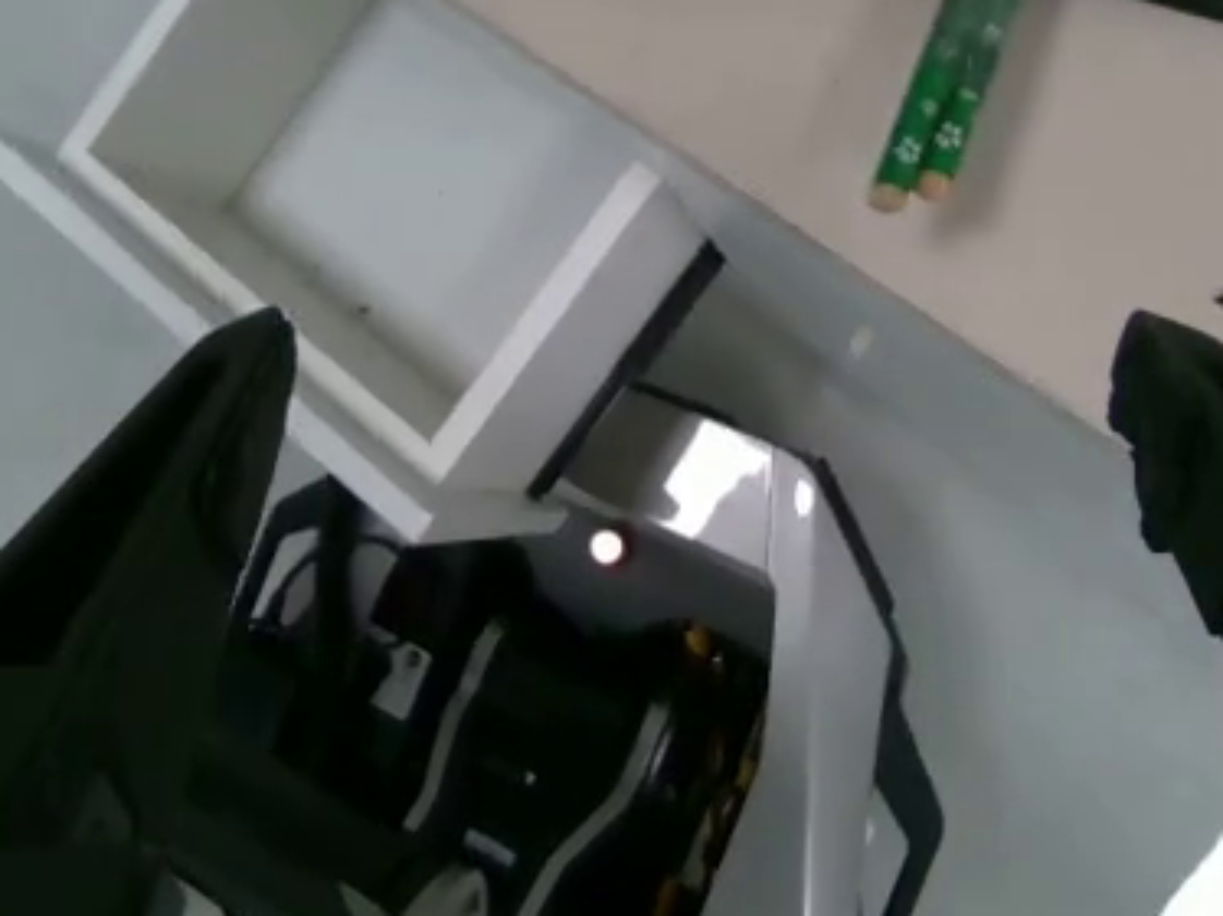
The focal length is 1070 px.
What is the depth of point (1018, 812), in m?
0.921
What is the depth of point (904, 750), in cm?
78.4
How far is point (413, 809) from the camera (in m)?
0.816
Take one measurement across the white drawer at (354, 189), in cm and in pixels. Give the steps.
True size ~ 34.5 cm
Edges: (154, 13), (592, 400)
Size in the image = sqrt((592 - 154)**2 + (400 - 13)**2) = 584 px
